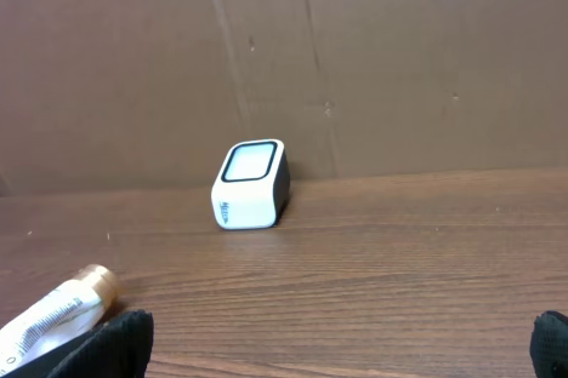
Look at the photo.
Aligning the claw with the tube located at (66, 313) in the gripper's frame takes 256 mm to the left and 185 mm down.
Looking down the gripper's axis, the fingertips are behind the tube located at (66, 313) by 209 mm.
